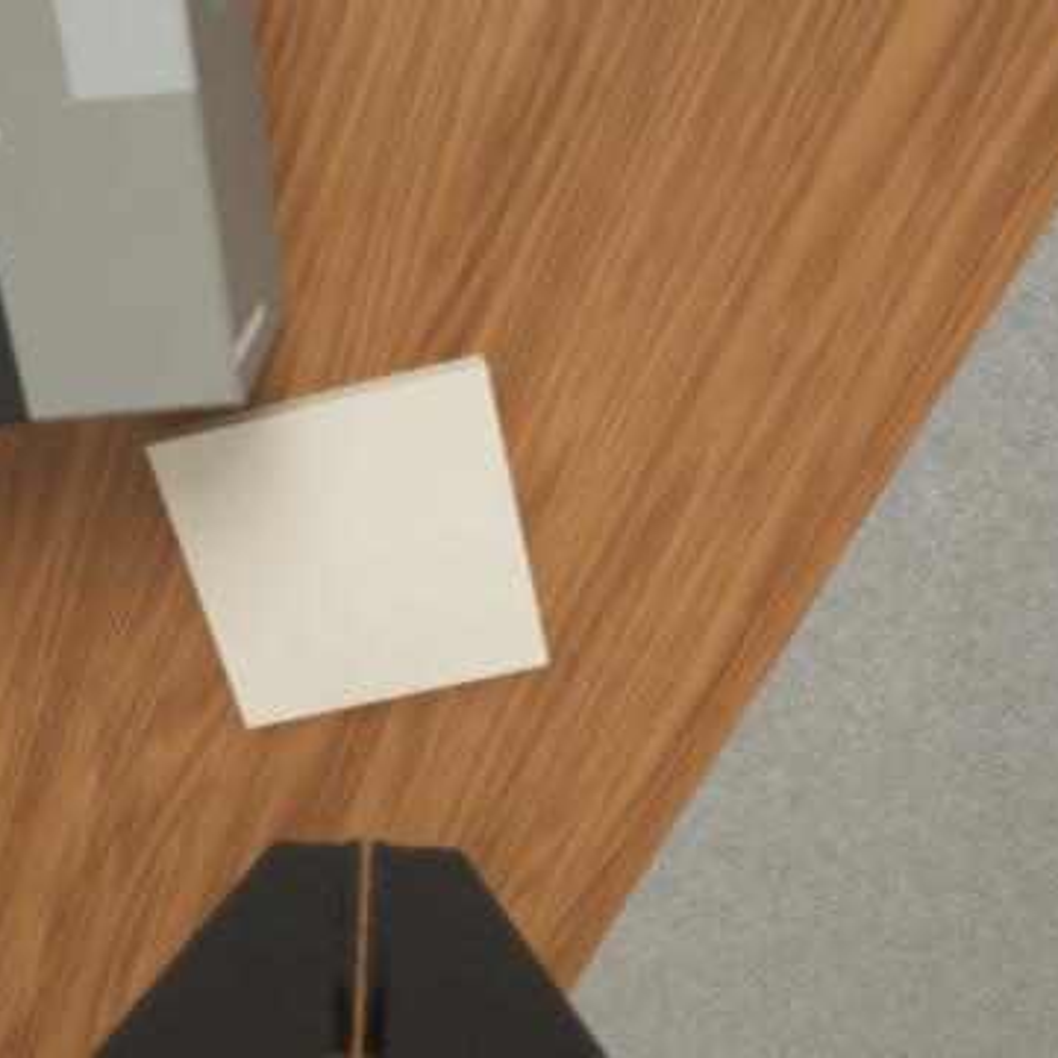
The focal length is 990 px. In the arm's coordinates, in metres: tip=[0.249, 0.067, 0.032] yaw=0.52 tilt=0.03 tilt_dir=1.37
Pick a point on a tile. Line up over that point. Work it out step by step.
Tile: pixel (354, 542)
Going straight down, the gripper lands at: (370, 510)
Gap right in the picture ≈ -0.003 m
Gap up in the picture ≈ -0.006 m
Picture right, in the arm's axes = (cos(yaw), sin(yaw)) = (cos(0.52), sin(0.52)) = (0.868, 0.497)
Picture up, in the arm's axes = (-sin(yaw), cos(yaw)) = (-0.497, 0.868)
Move = gap right × picture right + gap up × picture up = -0.003 × (0.868, 0.497) + (-0.006) × (-0.497, 0.868) = (0.000, -0.007) m
Goal = tip + move = (0.249, 0.067) + (0.000, -0.007) = (0.249, 0.060) m
Length of the move = √(0.000² + (-0.007)²) = 0.007 m
Lined up before the move (within 0.02 m)? 0.007 < 0.02, so yes
